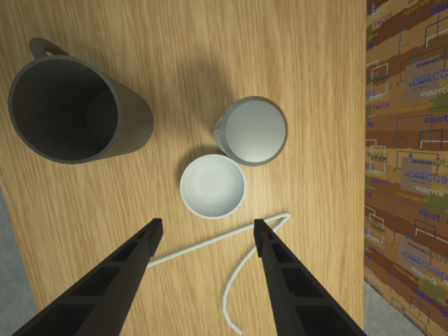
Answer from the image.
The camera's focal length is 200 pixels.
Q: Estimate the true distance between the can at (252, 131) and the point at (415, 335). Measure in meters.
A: 2.412 m
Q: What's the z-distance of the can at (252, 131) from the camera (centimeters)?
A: 14.9 cm
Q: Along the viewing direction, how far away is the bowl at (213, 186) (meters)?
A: 0.286 m
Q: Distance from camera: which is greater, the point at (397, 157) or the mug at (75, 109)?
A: The point at (397, 157)
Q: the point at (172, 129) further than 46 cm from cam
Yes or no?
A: No
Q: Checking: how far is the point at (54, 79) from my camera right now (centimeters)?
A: 18.2 cm
